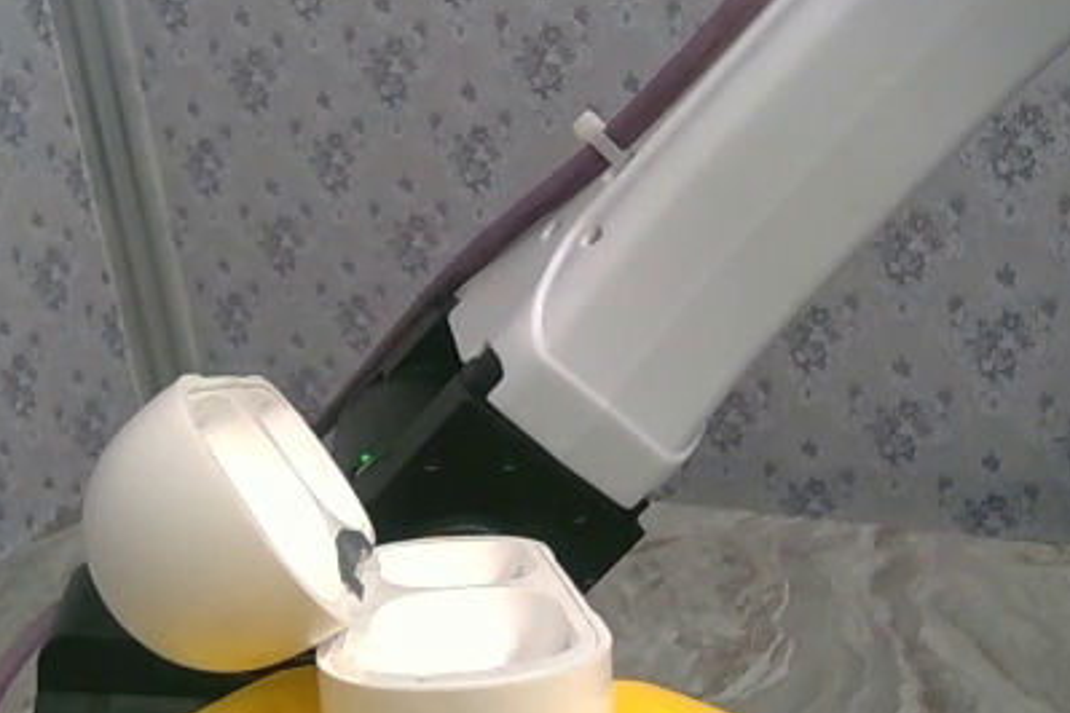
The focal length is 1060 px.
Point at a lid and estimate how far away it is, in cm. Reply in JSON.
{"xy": [226, 534], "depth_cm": 7.6}
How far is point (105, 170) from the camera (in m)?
0.865
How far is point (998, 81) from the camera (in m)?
0.218
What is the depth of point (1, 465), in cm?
78.9
